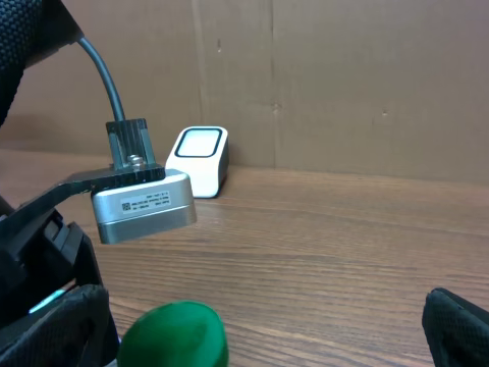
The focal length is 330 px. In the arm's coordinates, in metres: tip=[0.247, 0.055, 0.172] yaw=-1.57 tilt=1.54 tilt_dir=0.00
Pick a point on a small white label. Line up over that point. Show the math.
Small white label: at (153, 200)
Where the gripper would land: below the picture
Error right in the picture ≈ -0.049 m
Error up in the picture ≈ 0.055 m
Picture right, in the arm's axes = (cos(yaw), sin(yaw)) = (cos(-1.57), sin(-1.57)) = (0.001, -1.000)
Picture up, in the arm's axes = (-sin(yaw), cos(yaw)) = (1.000, 0.001)
Move = error right × picture right + error up × picture up = -0.049 × (0.001, -1.000) + 0.055 × (1.000, 0.001) = (0.055, 0.049) m
Goal = tip + move = (0.247, 0.055) + (0.055, 0.049) = (0.302, 0.104) m
Distance to move = √(0.055² + 0.049²) = 0.074 m
Lined up to begin with (within 0.02 m)? 0.074 ≥ 0.02, so no
